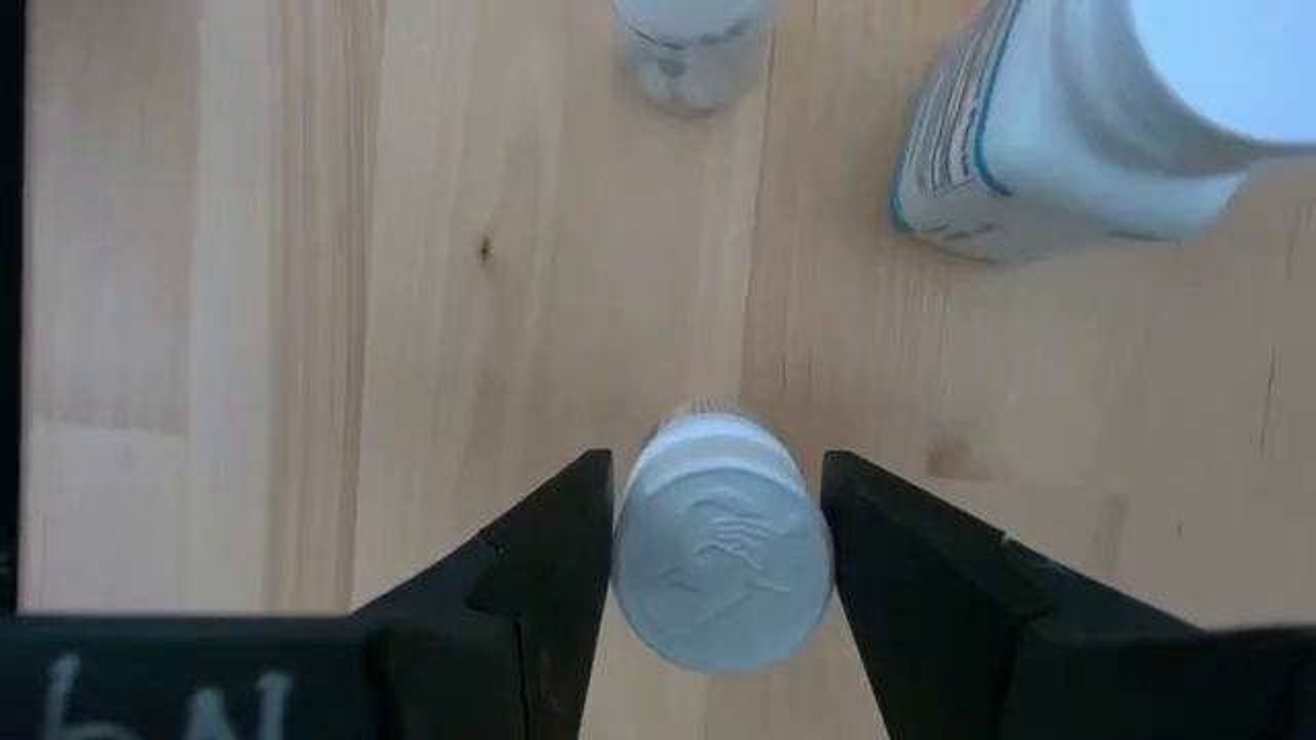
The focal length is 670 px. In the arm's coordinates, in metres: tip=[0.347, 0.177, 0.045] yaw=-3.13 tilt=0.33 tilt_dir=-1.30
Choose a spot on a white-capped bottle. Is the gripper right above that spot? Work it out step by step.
White-capped bottle: at (718, 545)
Where the gripper would land: (719, 481)
Error right in the image ≈ -0.001 m
Error up in the image ≈ -0.005 m
Image right, in the arm's axes = (cos(yaw), sin(yaw)) = (cos(-3.13), sin(-3.13)) = (-1.000, -0.012)
Image up, in the arm's axes = (-sin(yaw), cos(yaw)) = (0.012, -1.000)
Move = error right × image right + error up × image up = -0.001 × (-1.000, -0.012) + (-0.005) × (0.012, -1.000) = (0.001, 0.005) m
Target = tip + move = (0.347, 0.177) + (0.001, 0.005) = (0.348, 0.182) m
Distance to move = √(0.001² + 0.005²) = 0.005 m
Lined up (within 0.02 m)? 0.005 < 0.02, so yes
